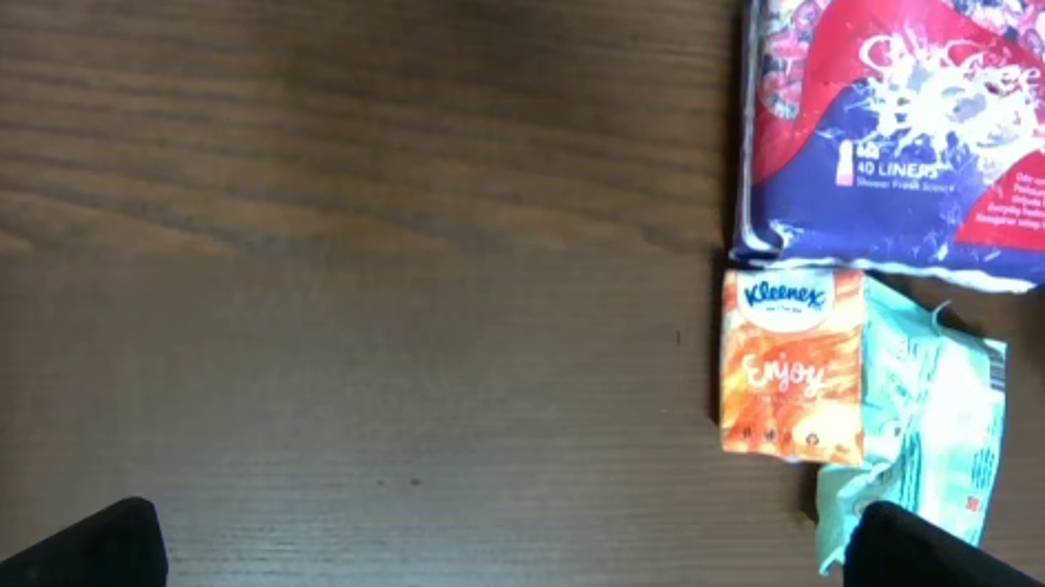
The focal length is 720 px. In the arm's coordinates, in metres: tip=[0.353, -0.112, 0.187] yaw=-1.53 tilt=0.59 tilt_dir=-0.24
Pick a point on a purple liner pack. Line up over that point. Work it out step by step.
Purple liner pack: pixel (906, 138)
Spot straight below the gripper: (409, 426)
Offset right in the image ≈ 0.177 m
Offset up in the image ≈ 0.109 m
Image right, in the arm's axes = (cos(yaw), sin(yaw)) = (cos(-1.53), sin(-1.53)) = (0.041, -0.999)
Image up, in the arm's axes = (-sin(yaw), cos(yaw)) = (0.999, 0.041)
Move = offset right × image right + offset up × image up = 0.177 × (0.041, -0.999) + 0.109 × (0.999, 0.041) = (0.116, -0.172) m
Target = tip + move = (0.353, -0.112) + (0.116, -0.172) = (0.469, -0.284) m
Distance to move = √(0.116² + (-0.172)²) = 0.207 m
Already lined up (within 0.02 m)? 0.207 ≥ 0.02, so no
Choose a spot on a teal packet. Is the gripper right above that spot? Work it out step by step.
Teal packet: pixel (935, 371)
Spot straight below the gripper: (409, 426)
Offset right in the image ≈ 0.206 m
Offset up in the image ≈ 0.024 m
Image right, in the arm's axes = (cos(yaw), sin(yaw)) = (cos(-1.53), sin(-1.53)) = (0.041, -0.999)
Image up, in the arm's axes = (-sin(yaw), cos(yaw)) = (0.999, 0.041)
Move = offset right × image right + offset up × image up = 0.206 × (0.041, -0.999) + 0.024 × (0.999, 0.041) = (0.032, -0.205) m
Target = tip + move = (0.353, -0.112) + (0.032, -0.205) = (0.385, -0.317) m
Distance to move = √(0.032² + (-0.205)²) = 0.207 m
Lined up (within 0.02 m)? 0.207 ≥ 0.02, so no
